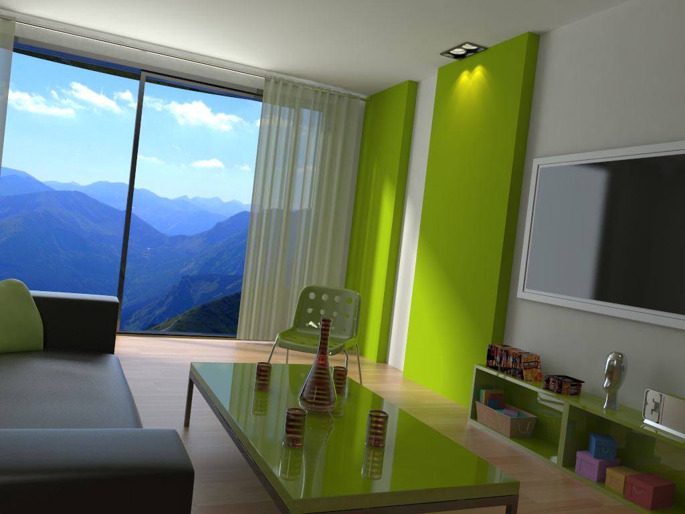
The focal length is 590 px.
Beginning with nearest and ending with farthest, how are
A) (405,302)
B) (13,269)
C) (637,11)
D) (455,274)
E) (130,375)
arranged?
(637,11) < (130,375) < (455,274) < (405,302) < (13,269)

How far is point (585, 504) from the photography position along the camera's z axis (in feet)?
8.97

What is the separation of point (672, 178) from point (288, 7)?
2.65 meters

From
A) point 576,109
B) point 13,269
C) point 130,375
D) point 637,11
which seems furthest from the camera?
point 13,269

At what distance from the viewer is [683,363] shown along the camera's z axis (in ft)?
9.49

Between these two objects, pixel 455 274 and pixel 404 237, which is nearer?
pixel 455 274

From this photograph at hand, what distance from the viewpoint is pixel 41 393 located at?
226 cm

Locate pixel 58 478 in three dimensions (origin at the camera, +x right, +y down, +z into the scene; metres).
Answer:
(-0.49, 0.38, 1.02)

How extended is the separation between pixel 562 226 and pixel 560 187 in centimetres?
25

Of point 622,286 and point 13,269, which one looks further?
point 13,269

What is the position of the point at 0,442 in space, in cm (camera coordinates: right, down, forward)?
(-63, 34, 110)

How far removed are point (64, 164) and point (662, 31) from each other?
1010cm

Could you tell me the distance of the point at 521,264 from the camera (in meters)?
3.96

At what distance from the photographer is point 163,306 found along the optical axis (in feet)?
38.0

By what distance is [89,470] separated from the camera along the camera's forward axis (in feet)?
3.43

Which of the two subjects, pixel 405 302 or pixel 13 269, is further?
pixel 13 269

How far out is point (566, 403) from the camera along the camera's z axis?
3175 mm

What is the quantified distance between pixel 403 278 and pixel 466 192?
1.23m

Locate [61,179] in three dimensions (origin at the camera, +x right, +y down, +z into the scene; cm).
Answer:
(-507, -139, 1068)

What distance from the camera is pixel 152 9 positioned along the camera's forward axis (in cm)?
441

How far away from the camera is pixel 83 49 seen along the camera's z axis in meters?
5.17

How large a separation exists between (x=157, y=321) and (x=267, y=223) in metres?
6.62

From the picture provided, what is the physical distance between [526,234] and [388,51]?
1.90 meters
